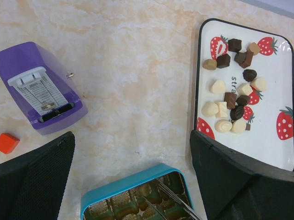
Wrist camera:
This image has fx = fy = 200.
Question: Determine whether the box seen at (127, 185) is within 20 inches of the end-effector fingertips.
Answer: Yes.

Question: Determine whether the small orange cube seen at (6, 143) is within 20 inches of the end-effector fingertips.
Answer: Yes.

